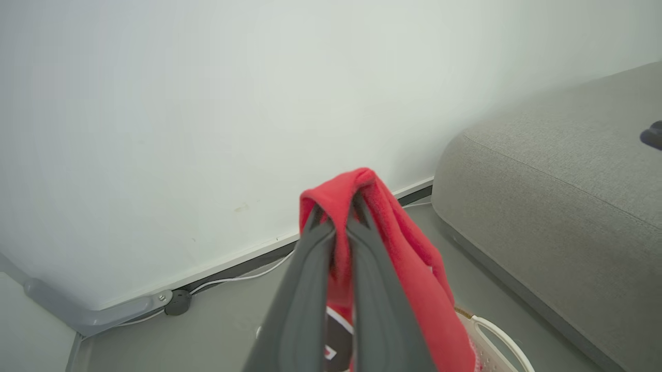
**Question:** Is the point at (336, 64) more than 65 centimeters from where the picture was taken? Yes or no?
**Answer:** no

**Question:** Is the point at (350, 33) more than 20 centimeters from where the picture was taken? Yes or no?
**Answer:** yes

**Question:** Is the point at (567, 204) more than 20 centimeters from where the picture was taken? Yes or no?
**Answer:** yes

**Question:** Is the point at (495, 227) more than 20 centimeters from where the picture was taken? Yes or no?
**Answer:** yes

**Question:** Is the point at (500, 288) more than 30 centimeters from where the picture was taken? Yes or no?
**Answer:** yes

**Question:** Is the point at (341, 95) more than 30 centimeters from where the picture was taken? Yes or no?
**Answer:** yes

